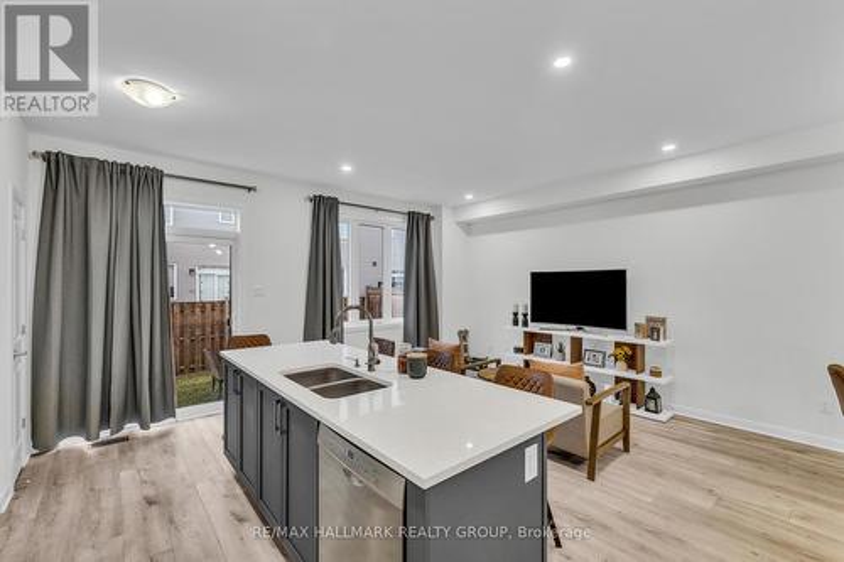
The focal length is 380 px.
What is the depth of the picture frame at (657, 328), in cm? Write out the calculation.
Edges: (655, 315), (655, 341)
Actual size ≈ 28.1 cm
Apparent size = 341 - 315 = 26 px
Distance from the camera = focal length × actual size / apparent size = 380 × 28.1 / 26 = 410.7 cm
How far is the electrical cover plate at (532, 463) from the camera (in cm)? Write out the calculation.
Edges: (531, 444), (531, 480)
Actual size ≈ 14.6 cm
Apparent size = 480 - 444 = 36 px
Distance from the camera = focal length × actual size / apparent size = 380 × 14.6 / 36 = 154.1 cm
